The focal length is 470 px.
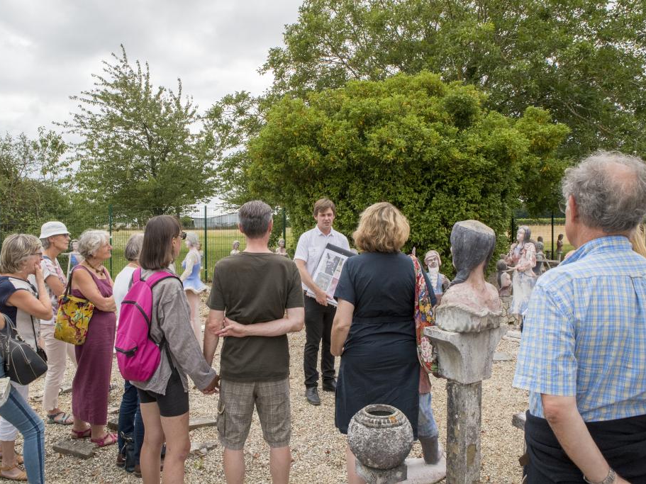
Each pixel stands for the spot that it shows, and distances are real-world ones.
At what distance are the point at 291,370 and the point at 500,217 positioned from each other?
5965mm

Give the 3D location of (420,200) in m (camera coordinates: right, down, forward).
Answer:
(1.93, -0.83, 9.47)

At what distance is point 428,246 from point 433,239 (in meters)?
0.18

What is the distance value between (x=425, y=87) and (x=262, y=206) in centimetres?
887

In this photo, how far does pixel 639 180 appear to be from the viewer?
1639mm

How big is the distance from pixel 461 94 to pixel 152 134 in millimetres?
14510

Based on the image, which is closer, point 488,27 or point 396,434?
point 396,434

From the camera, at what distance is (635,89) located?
14446 mm

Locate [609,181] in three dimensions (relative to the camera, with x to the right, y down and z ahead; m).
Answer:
(0.97, -0.21, 1.64)

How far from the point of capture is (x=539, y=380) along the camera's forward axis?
1.58 metres

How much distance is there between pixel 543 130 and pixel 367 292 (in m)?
10.0

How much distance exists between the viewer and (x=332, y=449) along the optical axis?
421 centimetres

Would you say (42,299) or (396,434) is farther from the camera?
(42,299)

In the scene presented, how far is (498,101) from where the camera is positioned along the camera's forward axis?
14715mm

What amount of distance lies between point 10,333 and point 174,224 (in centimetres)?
146

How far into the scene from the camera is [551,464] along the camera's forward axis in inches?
68.1

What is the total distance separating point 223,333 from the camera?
2.91 meters

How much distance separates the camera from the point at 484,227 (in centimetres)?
310

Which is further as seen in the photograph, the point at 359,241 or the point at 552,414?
the point at 359,241

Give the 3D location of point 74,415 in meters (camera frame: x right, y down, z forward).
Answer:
(-2.19, 1.53, 4.10)

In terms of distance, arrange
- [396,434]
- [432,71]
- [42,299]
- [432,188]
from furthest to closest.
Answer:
[432,71], [432,188], [42,299], [396,434]

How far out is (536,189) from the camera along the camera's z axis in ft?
42.5

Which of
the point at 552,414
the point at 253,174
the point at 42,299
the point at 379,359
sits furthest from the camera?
the point at 253,174
